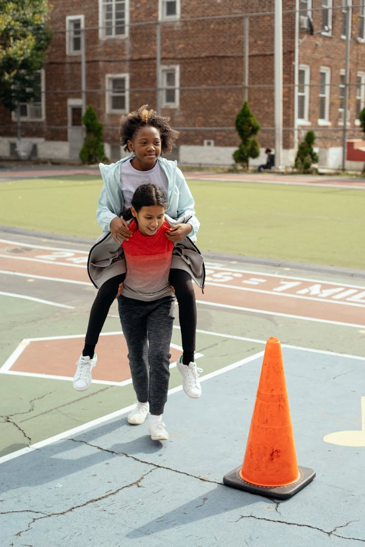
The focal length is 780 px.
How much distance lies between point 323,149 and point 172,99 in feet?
25.0

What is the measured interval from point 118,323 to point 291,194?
1520cm

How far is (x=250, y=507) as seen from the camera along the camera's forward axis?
403 centimetres

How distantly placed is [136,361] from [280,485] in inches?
50.6

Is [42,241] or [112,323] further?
[42,241]

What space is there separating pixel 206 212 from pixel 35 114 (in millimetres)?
25837

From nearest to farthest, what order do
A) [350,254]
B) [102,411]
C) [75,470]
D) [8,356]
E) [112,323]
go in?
[75,470]
[102,411]
[8,356]
[112,323]
[350,254]

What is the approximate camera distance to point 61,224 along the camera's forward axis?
50.8ft

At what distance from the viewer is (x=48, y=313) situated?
8.48 m

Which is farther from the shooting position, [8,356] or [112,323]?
[112,323]

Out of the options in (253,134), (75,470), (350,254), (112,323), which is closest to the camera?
(75,470)

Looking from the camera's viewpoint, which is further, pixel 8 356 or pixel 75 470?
pixel 8 356

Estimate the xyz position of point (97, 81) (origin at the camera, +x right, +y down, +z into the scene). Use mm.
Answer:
(-4227, -9530, 38732)

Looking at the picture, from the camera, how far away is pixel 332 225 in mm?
15776

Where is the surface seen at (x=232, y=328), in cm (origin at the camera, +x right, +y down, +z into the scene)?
(51, 55, 789)

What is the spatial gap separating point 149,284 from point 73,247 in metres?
8.33

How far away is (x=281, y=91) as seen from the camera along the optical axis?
2929cm

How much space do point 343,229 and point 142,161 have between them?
36.1ft

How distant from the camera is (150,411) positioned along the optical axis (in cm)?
495

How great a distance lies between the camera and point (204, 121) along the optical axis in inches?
1401

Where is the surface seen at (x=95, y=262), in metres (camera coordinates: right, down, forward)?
(-0.54, -0.07, 4.80)

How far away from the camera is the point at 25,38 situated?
1388 inches

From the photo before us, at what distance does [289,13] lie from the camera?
3259cm
